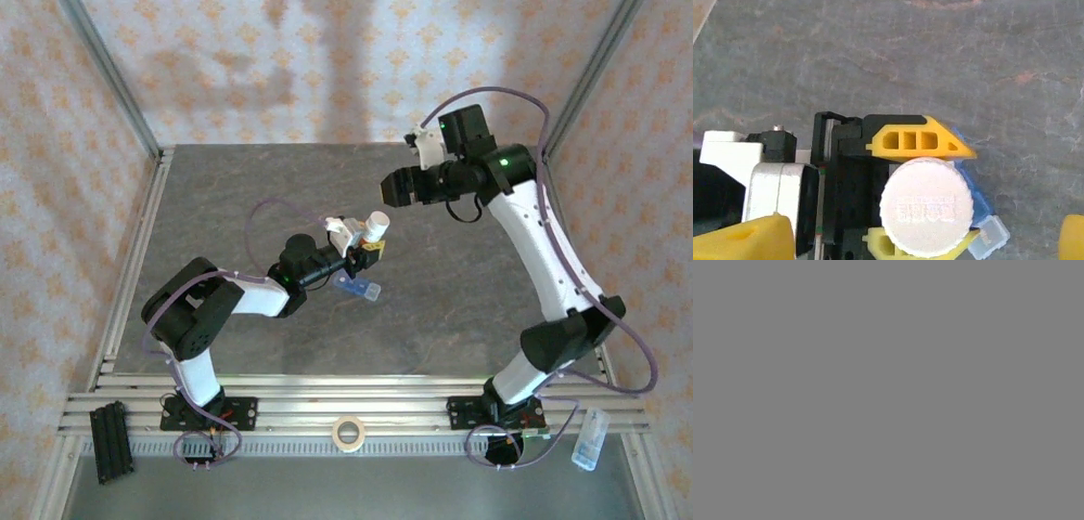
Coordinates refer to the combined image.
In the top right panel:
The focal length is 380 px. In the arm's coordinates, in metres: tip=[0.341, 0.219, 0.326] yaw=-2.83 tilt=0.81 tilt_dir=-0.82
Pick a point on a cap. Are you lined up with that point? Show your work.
Cap: at (927, 206)
Where the gripper would land if lowered straight down: (1055, 202)
Gap right in the image ≈ -0.028 m
Gap up in the image ≈ 0.004 m
Image right, in the arm's axes = (cos(yaw), sin(yaw)) = (cos(-2.83), sin(-2.83)) = (-0.952, -0.307)
Image up, in the arm's axes = (-sin(yaw), cos(yaw)) = (0.307, -0.952)
Move = gap right × image right + gap up × image up = -0.028 × (-0.952, -0.307) + 0.004 × (0.307, -0.952) = (0.028, 0.005) m
Target = tip + move = (0.341, 0.219) + (0.028, 0.005) = (0.369, 0.224) m
Distance to move = √(0.028² + 0.005²) = 0.028 m
Lined up (within 0.02 m)? 0.028 ≥ 0.02, so no
